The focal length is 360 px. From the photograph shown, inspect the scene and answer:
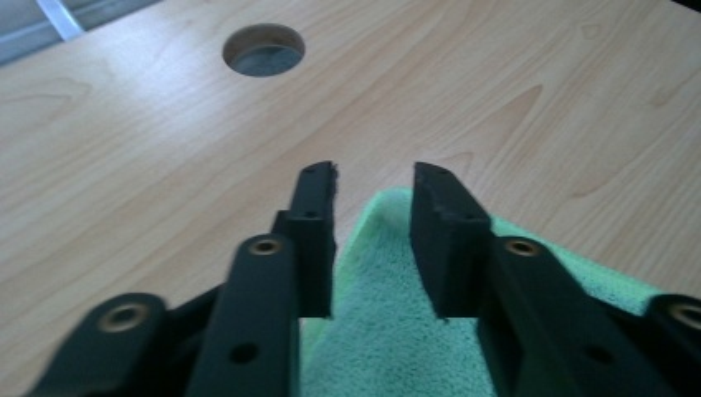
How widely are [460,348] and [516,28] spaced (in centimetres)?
20.8

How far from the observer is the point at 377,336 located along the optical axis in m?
0.136

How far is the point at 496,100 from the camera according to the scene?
20.1cm

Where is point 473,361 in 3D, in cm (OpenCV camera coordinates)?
(4.5, 6.0, 13.2)

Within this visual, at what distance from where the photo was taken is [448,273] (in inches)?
3.21

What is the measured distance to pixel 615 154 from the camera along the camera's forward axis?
0.185 meters

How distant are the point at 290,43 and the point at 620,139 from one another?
0.198 m

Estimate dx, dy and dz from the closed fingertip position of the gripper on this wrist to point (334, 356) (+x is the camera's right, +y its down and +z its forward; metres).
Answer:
(-0.016, 0.056, 0.020)

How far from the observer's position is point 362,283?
0.146 meters

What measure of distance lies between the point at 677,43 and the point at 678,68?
26 millimetres

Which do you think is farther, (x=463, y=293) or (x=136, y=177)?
(x=136, y=177)

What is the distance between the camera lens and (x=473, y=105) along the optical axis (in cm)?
19.9

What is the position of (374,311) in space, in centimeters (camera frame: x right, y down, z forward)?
(0.9, 4.4, 14.0)

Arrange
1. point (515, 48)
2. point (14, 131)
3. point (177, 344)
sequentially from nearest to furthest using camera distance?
point (177, 344) < point (14, 131) < point (515, 48)

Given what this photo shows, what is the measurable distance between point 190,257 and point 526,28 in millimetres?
245

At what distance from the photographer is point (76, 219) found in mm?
156

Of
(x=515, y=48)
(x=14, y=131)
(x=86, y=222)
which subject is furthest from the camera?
(x=515, y=48)

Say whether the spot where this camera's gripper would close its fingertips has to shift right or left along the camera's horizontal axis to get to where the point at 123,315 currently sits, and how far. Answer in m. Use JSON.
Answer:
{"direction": "left", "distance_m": 0.048}

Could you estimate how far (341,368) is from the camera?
130 mm

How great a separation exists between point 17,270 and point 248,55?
157mm

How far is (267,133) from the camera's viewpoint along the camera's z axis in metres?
0.184

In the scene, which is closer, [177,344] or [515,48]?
[177,344]

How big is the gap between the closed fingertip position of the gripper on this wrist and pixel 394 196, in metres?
0.048

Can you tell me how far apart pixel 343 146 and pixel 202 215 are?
0.074 metres

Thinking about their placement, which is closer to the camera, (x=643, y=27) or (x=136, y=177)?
(x=136, y=177)

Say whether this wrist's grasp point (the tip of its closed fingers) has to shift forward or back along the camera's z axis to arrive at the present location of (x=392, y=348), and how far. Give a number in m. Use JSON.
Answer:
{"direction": "forward", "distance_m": 0.022}

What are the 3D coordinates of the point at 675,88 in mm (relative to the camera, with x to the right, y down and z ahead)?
(193, -66, 212)
